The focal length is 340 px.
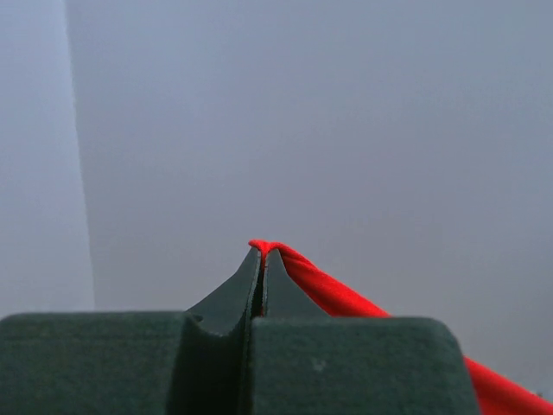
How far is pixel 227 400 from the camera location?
0.198 feet

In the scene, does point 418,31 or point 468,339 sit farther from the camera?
point 468,339

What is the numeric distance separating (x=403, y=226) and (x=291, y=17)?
43.6 centimetres

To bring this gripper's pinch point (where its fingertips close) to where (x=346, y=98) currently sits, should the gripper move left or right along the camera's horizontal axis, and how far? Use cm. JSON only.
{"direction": "right", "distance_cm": 12.2}

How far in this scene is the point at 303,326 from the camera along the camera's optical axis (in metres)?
0.033

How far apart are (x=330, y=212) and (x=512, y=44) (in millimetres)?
409

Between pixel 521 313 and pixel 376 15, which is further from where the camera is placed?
pixel 521 313

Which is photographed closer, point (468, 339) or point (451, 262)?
point (451, 262)

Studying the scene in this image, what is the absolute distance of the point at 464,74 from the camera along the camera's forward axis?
0.563 metres

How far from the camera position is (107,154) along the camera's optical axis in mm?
594

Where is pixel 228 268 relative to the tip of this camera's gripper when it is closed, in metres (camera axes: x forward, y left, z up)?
(0.564, 0.099, -0.101)

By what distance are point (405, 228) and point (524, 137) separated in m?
0.266

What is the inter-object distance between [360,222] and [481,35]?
0.372 metres

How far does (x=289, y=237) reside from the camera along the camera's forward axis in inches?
26.83

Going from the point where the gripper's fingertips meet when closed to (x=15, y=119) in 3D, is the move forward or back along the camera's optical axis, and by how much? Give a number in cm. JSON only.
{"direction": "forward", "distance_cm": 27.6}

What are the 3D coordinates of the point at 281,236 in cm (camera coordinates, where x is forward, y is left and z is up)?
(68.0, -0.5, -5.0)

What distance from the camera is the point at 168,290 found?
739 millimetres

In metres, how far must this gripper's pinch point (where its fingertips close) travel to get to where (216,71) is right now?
0.475

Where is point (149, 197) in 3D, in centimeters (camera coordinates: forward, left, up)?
(63.5, 24.4, 2.7)

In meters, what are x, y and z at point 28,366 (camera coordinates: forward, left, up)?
(0.031, 0.023, -0.014)

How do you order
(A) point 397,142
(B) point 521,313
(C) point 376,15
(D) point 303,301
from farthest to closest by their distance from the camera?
(B) point 521,313
(A) point 397,142
(C) point 376,15
(D) point 303,301

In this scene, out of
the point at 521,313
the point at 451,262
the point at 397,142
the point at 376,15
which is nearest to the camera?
the point at 376,15

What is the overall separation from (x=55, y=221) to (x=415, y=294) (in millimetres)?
725

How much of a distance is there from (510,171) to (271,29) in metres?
0.510

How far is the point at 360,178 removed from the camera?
24.95 inches

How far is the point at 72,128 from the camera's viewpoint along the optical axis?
553mm

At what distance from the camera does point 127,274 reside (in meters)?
0.717
